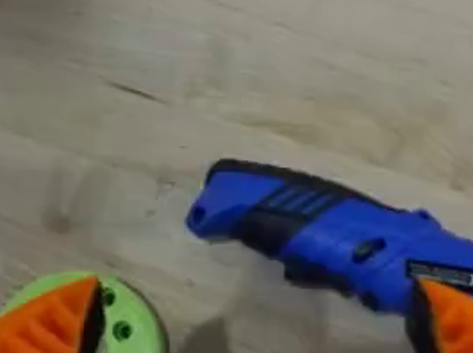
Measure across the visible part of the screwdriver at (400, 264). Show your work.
True size ≈ 5.0 cm
Opposite edges: (385, 313), (418, 211)
Apparent size = sqrt((418 - 385)^2 + (313 - 211)^2) = 107 px
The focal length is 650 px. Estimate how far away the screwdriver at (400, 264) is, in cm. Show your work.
Distance from the camera = focal length * true size / apparent size = 650 * 5.0 / 107 = 30.4 cm
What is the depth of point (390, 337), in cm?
32.9
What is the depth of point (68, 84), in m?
0.368
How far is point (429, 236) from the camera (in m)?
0.294
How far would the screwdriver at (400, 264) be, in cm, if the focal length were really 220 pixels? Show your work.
Distance from the camera = focal length * true size / apparent size = 220 * 5.0 / 107 = 10.3 cm
